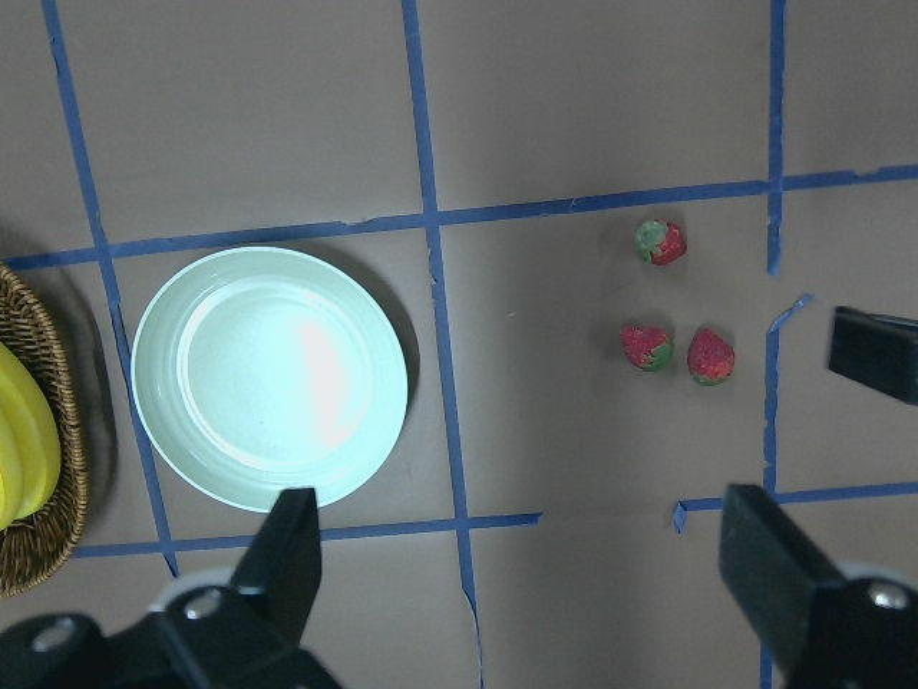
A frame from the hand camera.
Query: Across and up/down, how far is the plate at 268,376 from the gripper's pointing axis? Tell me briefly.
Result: Move 167 millimetres to the left and 56 millimetres down.
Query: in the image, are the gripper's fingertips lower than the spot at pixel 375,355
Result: Yes.
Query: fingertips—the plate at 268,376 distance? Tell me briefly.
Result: It measures 371 millimetres.
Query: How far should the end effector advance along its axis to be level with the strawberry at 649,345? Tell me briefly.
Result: I'd say 307 millimetres.
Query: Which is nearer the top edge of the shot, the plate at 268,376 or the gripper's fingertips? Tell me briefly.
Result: The plate at 268,376 is nearer the top of the shot than the gripper's fingertips.
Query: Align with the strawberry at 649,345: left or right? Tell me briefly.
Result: From what I can see, right.
